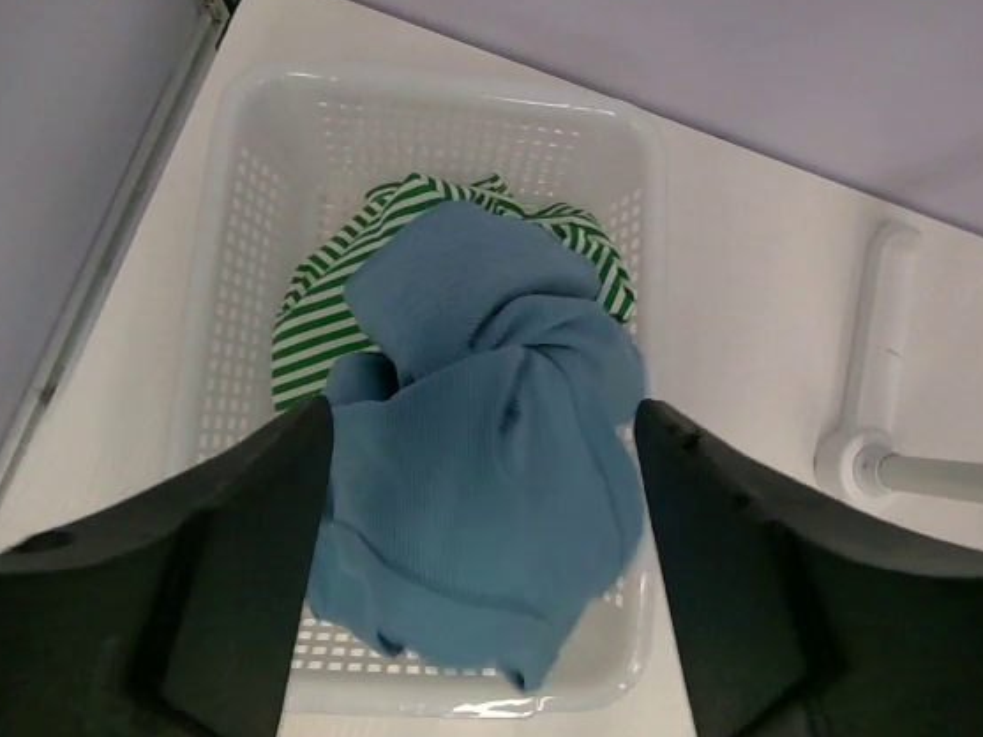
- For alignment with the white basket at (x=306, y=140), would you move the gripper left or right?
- Left.
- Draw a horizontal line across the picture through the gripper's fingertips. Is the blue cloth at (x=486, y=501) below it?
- Yes.
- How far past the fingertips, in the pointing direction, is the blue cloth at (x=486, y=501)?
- 2.0 cm.
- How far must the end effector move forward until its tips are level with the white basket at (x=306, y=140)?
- 28.4 cm.
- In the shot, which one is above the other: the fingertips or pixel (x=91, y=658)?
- The fingertips.
